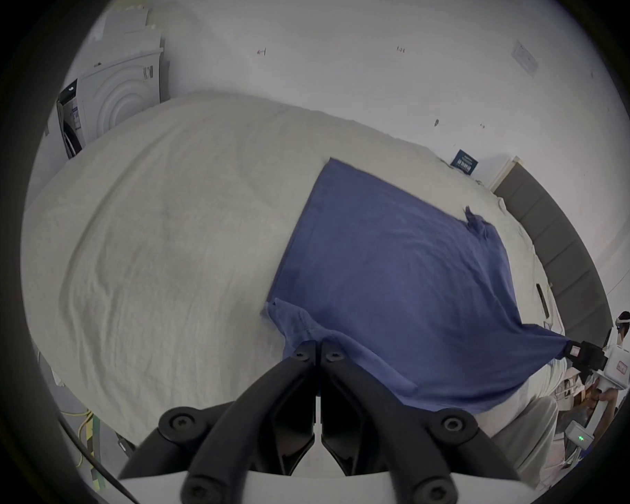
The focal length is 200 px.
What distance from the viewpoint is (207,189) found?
11.45 inches

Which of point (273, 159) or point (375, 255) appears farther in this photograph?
point (273, 159)

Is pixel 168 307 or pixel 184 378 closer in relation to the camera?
pixel 184 378

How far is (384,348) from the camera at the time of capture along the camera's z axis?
21.4cm

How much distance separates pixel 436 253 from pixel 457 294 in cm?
9.3

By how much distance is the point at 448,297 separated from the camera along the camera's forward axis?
28.5cm

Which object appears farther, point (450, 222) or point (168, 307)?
point (450, 222)

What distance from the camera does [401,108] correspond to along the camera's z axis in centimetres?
76.5

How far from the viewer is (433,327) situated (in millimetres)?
247

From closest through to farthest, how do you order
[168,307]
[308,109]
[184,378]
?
[184,378] → [168,307] → [308,109]

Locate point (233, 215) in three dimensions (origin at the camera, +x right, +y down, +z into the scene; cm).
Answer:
(-12.2, -5.4, 27.3)

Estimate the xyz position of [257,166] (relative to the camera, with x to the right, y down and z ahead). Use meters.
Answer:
(-0.114, -0.170, 0.356)

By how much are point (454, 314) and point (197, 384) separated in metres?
0.380

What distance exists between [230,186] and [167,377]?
0.965 ft

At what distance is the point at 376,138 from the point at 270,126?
44.0 cm

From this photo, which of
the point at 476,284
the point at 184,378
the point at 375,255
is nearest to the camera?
the point at 184,378

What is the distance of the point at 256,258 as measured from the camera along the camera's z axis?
24.4 cm

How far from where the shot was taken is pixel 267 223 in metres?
0.280

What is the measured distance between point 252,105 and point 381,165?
1.952 ft

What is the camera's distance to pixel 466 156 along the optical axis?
861 mm

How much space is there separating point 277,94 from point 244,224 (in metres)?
0.948

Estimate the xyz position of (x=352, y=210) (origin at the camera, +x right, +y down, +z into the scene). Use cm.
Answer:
(6.7, -7.4, 34.0)

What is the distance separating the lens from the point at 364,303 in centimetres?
24.2
